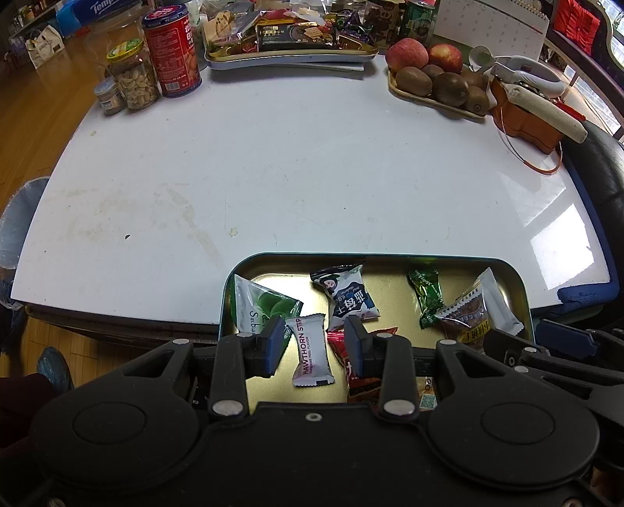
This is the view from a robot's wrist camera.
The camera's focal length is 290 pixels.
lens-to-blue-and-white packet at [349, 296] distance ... 25.1 cm.
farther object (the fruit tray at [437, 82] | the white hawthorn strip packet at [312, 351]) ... The fruit tray.
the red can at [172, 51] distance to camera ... 32.3 cm.
